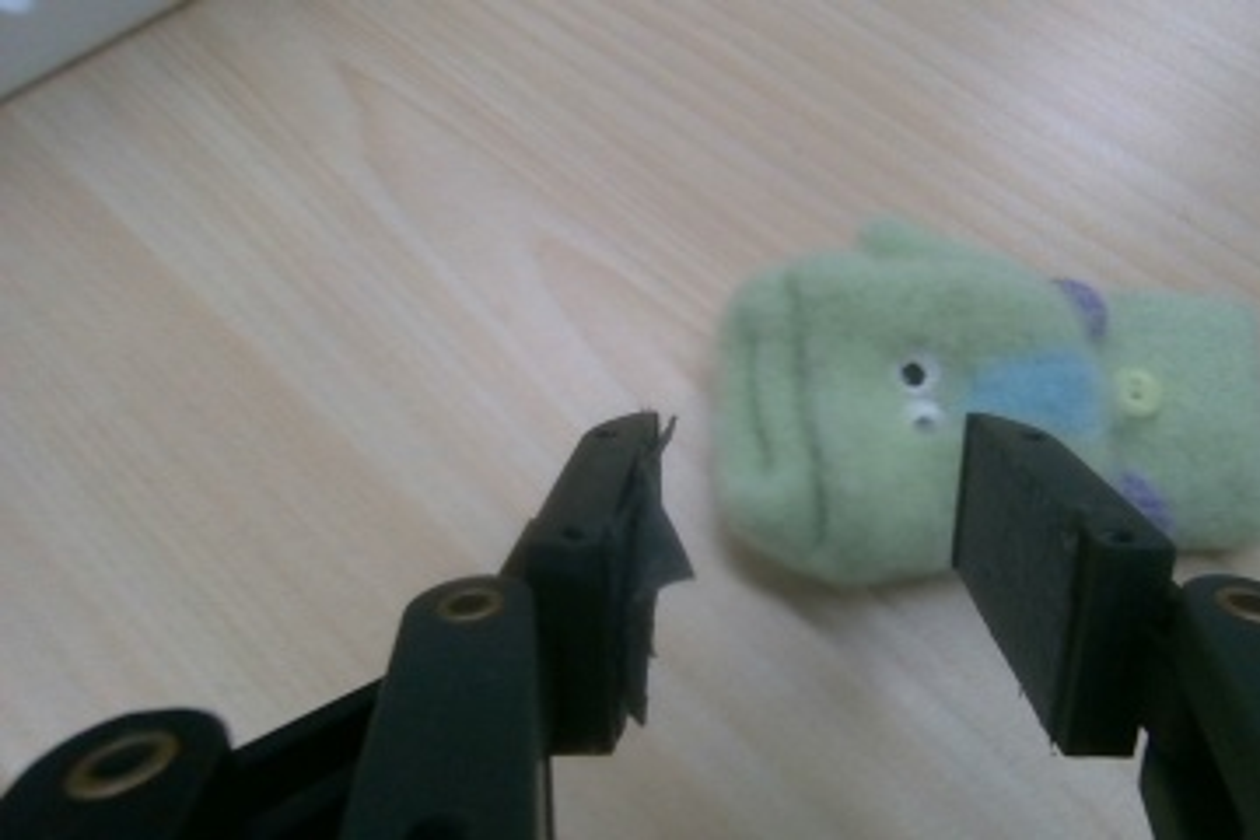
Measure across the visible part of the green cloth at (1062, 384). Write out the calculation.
Real span ≈ 12.3 cm
Opposite edges: (718, 418), (1258, 365)
Span in the image = sqrt((1258 - 718)^2 + (418 - 365)^2) = 543 px
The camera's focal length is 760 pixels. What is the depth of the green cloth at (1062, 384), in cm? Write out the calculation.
Distance = focal length * real span / span in the image = 760 * 12.3 / 543 = 17.2 cm
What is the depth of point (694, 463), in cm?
16.7
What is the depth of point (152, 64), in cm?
21.4
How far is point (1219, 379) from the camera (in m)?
0.169
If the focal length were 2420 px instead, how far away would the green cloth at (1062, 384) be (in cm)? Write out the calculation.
Distance = focal length * real span / span in the image = 2420 * 12.3 / 543 = 54.8 cm
